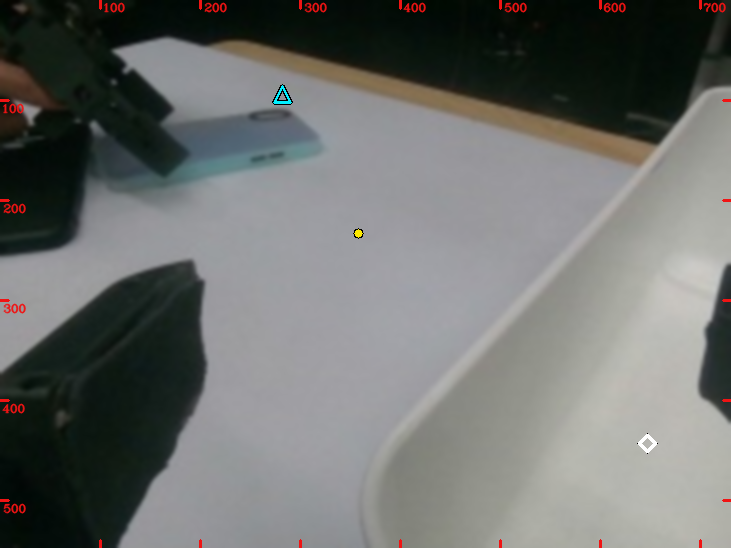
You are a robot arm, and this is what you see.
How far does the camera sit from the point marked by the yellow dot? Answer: 0.339 m.
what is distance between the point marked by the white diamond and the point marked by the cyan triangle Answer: 0.422 m.
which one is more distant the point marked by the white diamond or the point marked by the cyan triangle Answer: The point marked by the cyan triangle.
